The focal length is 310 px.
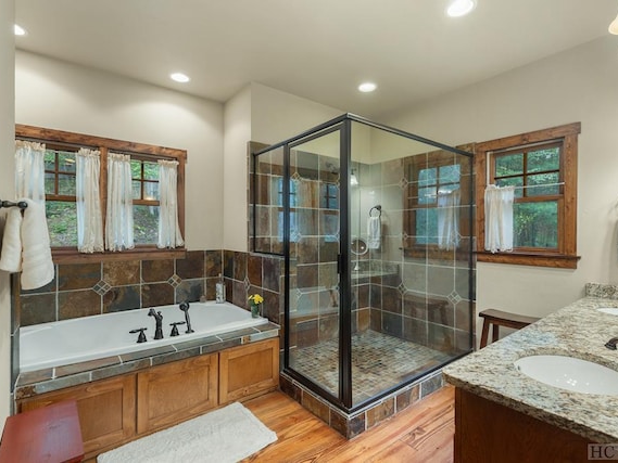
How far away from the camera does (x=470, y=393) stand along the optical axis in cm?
105

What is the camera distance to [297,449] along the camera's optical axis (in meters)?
2.00

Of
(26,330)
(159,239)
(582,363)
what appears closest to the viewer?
(582,363)

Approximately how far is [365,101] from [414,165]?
96 cm

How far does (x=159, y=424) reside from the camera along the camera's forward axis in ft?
7.23

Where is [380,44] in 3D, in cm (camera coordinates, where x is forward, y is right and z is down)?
(248, 58, -151)

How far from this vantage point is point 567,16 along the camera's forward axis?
6.97ft

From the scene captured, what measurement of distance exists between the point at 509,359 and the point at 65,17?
133 inches

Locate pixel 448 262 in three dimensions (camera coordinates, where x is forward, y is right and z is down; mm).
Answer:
(3246, 1481, 335)

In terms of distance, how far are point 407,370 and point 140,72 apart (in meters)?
3.75

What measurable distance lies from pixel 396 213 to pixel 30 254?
318 cm

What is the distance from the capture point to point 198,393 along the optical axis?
7.79ft

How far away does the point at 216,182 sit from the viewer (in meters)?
3.57

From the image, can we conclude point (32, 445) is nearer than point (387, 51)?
Yes

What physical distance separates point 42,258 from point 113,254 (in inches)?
62.0

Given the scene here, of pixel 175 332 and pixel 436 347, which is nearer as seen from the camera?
pixel 175 332

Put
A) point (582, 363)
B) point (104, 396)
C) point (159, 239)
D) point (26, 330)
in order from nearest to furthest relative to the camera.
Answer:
point (582, 363), point (104, 396), point (26, 330), point (159, 239)

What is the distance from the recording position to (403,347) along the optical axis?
3326mm

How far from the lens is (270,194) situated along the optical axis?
306cm

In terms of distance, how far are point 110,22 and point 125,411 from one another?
274cm

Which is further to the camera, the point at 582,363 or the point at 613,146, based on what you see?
the point at 613,146

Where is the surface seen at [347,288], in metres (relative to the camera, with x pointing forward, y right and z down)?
(2.31, 0.29, 0.43)

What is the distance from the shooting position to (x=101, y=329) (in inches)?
112
